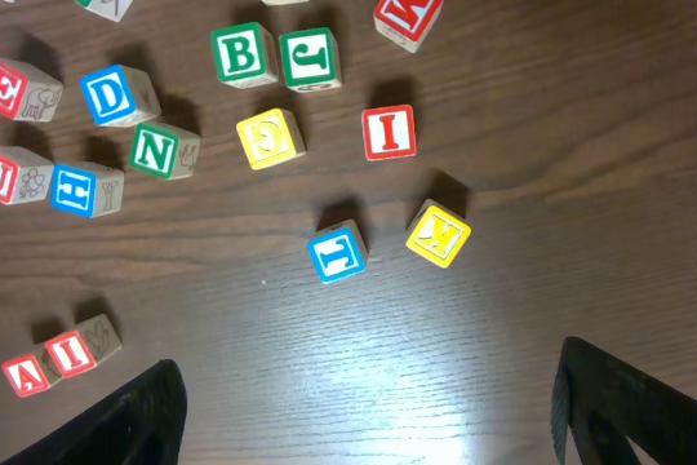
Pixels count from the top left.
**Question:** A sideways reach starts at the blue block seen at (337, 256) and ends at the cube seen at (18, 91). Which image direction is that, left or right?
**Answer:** Left

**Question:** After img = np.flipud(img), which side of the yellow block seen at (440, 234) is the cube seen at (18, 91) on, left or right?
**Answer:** Left

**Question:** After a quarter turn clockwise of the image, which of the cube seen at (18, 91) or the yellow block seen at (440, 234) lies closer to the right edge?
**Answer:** The cube

